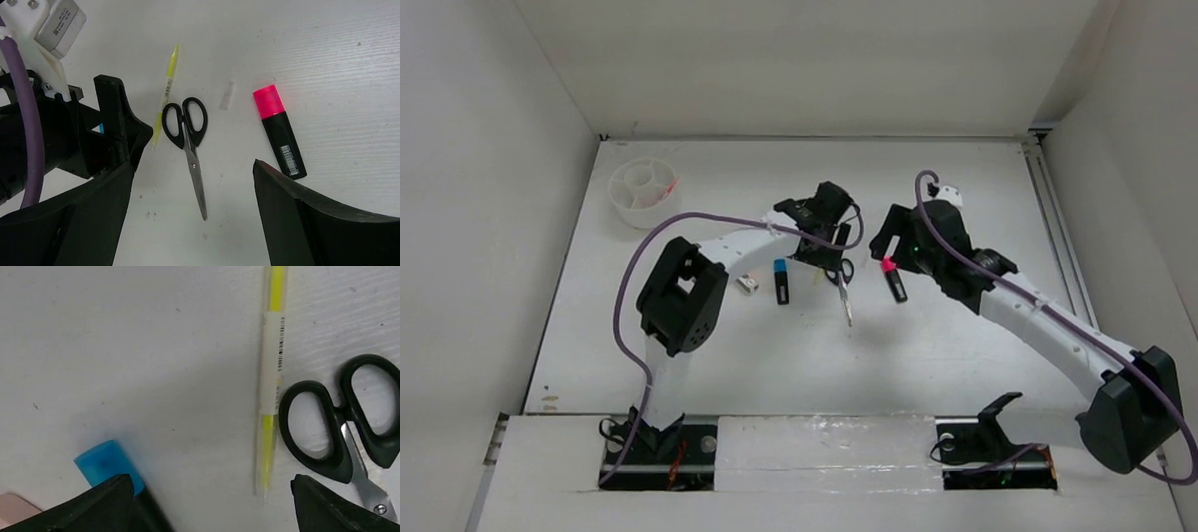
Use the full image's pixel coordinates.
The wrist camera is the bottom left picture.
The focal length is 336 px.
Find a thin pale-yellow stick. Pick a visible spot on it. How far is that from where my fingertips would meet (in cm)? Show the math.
Where the fingertips would meet: pixel (212, 481), depth ≈ 14.9 cm
Thin pale-yellow stick: pixel (269, 397), depth ≈ 16.6 cm
Forward = object depth − fingertip depth = 16.6 − 14.9 = 1.7 cm
Right of the fingertips ≈ 2.8 cm
Down from the fingertips ≈ -3.9 cm
Straight-line distance = √(forward² + right² + down²) = √(1.7² + 2.8² + (-3.9)²) = 5.1 cm
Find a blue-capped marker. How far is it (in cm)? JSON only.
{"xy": [136, 524], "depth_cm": 19.0}
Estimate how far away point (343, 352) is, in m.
0.16
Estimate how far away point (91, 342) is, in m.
0.17
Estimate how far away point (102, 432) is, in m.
0.19
